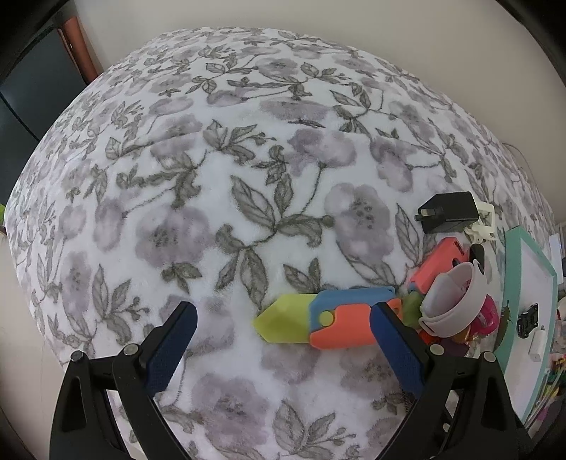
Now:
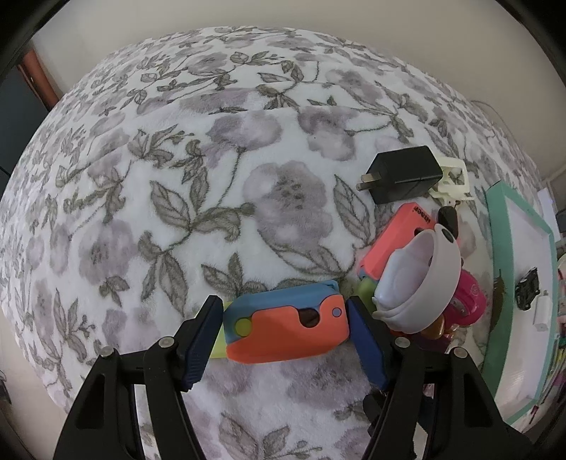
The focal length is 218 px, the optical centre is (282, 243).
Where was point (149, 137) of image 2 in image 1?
[228, 131]
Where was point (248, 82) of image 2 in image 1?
[323, 99]
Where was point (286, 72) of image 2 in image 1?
[355, 95]
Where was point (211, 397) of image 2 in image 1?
[275, 384]
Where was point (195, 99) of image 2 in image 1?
[276, 104]
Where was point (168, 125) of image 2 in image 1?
[247, 124]
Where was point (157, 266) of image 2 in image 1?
[239, 260]
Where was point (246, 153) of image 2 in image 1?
[326, 169]
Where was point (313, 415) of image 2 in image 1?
[356, 403]
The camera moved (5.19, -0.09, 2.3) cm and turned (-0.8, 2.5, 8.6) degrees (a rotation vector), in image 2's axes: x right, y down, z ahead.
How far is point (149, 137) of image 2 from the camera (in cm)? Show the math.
Match in image 1: (228, 131)
Lens distortion: too large to triangulate
Depth by eye ≈ 17.1 cm
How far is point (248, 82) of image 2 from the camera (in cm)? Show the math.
Match in image 1: (323, 99)
Lens distortion: too large to triangulate
Depth by eye ≈ 20.0 cm
